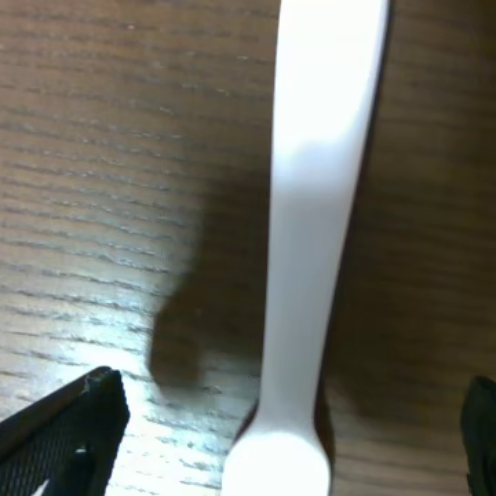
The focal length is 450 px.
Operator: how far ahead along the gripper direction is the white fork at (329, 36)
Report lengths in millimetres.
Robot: 34mm
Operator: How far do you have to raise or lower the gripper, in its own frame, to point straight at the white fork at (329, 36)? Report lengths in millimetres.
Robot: 72mm up
